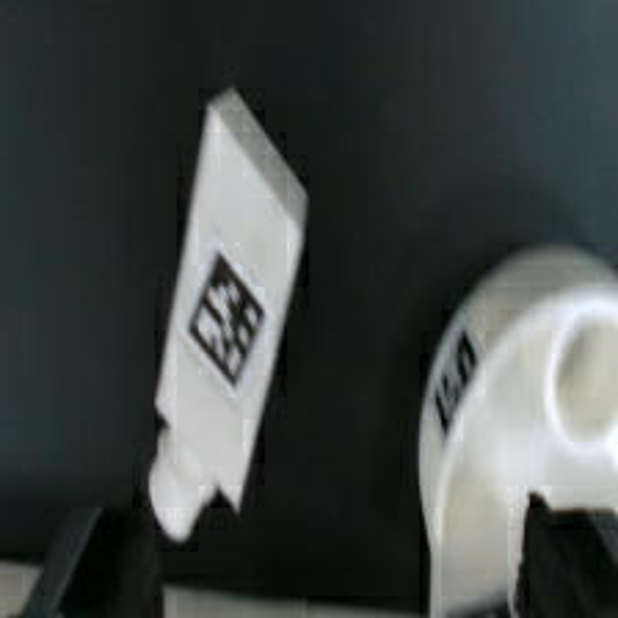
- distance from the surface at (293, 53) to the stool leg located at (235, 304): 0.059 m
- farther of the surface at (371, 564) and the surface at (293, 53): the surface at (371, 564)
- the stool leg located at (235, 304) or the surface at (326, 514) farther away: the surface at (326, 514)
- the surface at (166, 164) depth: 0.174 m
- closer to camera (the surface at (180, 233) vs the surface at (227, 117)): the surface at (227, 117)
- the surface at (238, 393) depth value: 0.153 m
